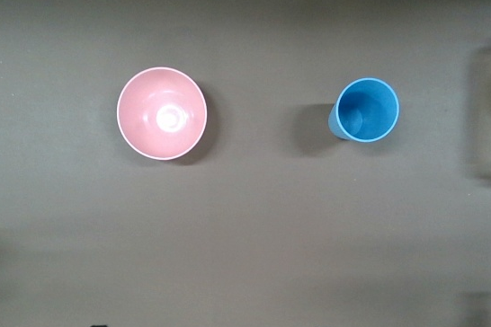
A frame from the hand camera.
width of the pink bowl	13.5 cm
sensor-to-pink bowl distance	56.0 cm
